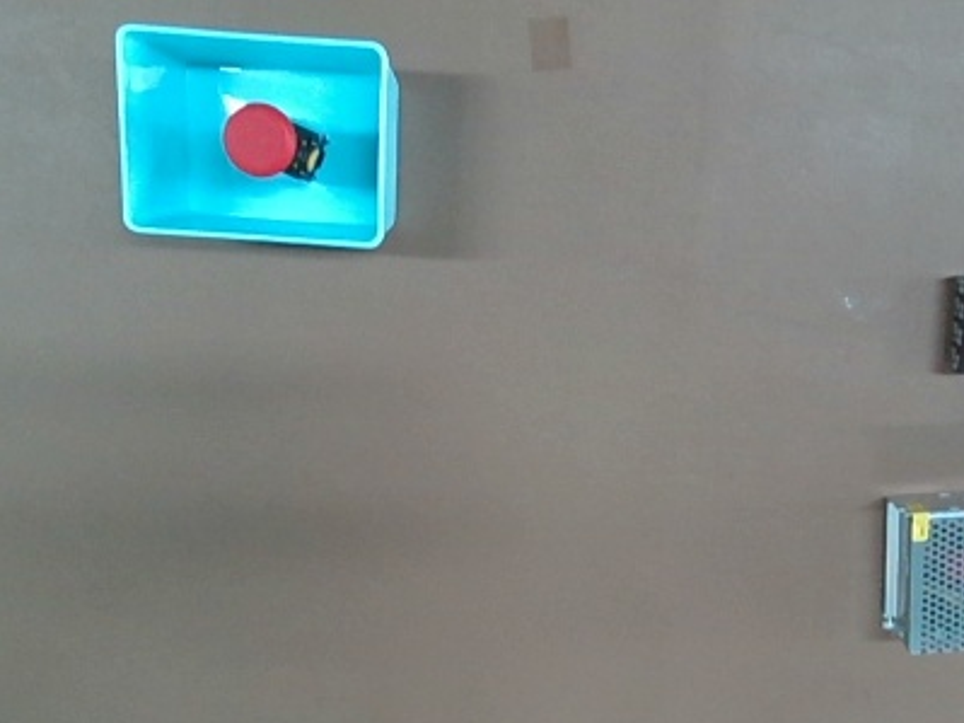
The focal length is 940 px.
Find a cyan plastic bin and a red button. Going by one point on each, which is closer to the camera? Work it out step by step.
Cyan plastic bin: at (182, 78), depth ~ 55.4 cm
Red button: at (257, 134), depth ~ 49.4 cm
Depths: 49.4 < 55.4
Closer to the camera: red button
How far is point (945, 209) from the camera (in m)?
0.585
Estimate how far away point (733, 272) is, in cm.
59.3
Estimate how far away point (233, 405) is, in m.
0.609
